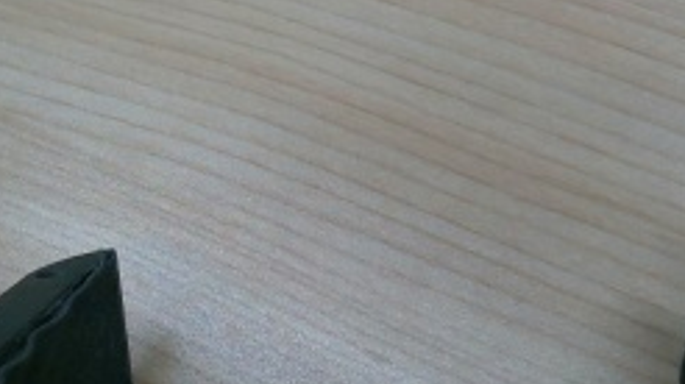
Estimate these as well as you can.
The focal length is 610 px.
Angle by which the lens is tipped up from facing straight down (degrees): 31 deg
